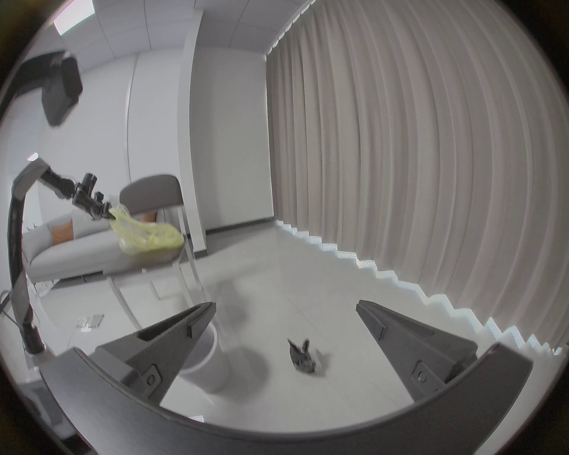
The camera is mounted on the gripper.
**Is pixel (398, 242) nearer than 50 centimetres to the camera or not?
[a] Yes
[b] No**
b

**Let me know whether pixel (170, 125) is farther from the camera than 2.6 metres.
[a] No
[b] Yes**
a

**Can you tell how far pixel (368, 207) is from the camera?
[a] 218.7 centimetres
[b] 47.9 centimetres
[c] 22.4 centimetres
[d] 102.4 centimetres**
d

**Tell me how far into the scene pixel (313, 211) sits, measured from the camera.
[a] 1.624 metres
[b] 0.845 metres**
a

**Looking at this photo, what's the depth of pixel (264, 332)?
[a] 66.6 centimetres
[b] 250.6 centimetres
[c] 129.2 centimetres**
a

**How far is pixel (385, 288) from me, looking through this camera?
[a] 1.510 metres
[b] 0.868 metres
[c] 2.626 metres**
b

